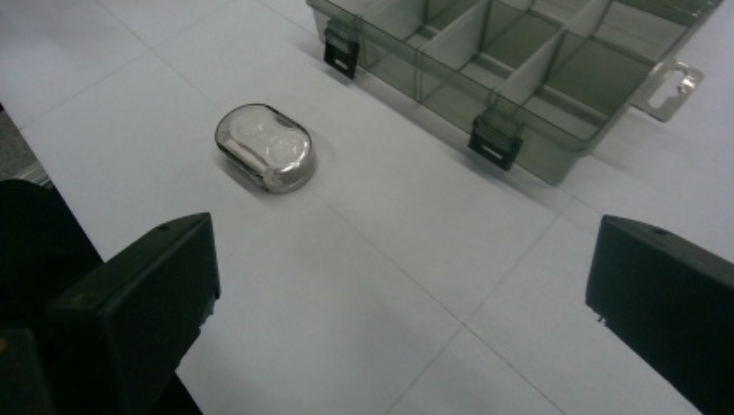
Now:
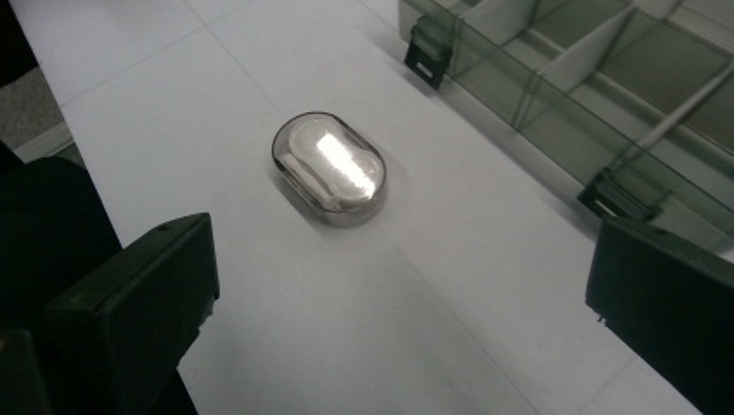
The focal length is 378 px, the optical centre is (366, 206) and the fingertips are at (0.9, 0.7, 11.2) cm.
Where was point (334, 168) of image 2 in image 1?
[269, 145]
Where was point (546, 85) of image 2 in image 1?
[427, 58]
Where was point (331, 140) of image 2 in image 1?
[265, 125]
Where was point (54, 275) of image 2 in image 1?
[28, 275]
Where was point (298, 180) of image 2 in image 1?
[239, 159]
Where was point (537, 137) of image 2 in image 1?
[434, 104]
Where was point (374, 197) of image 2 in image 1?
[303, 164]
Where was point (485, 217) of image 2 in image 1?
[398, 171]
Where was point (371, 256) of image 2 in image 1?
[307, 213]
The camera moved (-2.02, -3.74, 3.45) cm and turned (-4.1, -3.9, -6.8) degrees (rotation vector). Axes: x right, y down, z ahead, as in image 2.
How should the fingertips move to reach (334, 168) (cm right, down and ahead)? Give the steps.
Same point in image 1: (269, 145)
Lens distortion: small
With the camera's turn undone = (269, 145) rotated by (4.1, 3.9, 6.8) degrees = (304, 108)
Parallax in y = 108 - 168 = -60 px
Pixels from centre = 108 - 206 = -98 px
Depth = (focal length · move down - pixels from centre · move ahead) / parallax = (378 · (-3.74) - (-98) · 3.45) / (-60) = (-1413.72 - (-338.1)) / (-60) = -1075.62 / (-60) = 17.9 cm
Right of the camera = (x - centre x) · depth / focal length = (334 - 366) · 17.9 / 378 = -1.5 cm
Down from the camera = (y - centre y) · depth / focal length = (168 - 206) · 17.9 / 378 = -1.8 cm
From the fingertips = (right, down, depth) - fingertips = (-1.5, -1.8, 17.9) - (0.9, 0.7, 11.2) = (-2.4, -2.5, 6.7) cm
If I closed now, would that point be between the fingertips? no
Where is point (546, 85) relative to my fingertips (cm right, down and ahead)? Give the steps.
Same point in image 1: (427, 58)
Lens distortion: small
With the camera's turn undone = (427, 58) rotated by (4.1, 3.9, 6.8) degrees = (476, 34)
Parallax in x = 476 - 546 = -70 px
Pixels from centre = 476 - 366 = 110 px
Depth = (focal length · move right - pixels from centre · move ahead) / parallax = (378 · (-2.02) - 110 · 3.45) / (-70) = (-763.56 - 379.5) / (-70) = -1143.06 / (-70) = 16.3 cm
Right of the camera = (x - centre x) · depth / focal length = (546 - 366) · 16.3 / 378 = 7.8 cm
Down from the camera = (y - centre y) · depth / focal length = (85 - 206) · 16.3 / 378 = -5.2 cm
From the fingertips = (right, down, depth) - fingertips = (7.8, -5.2, 16.3) - (0.9, 0.7, 11.2) = (6.9, -5.9, 5.1) cm
If I closed now, would that point be between the fingertips? no
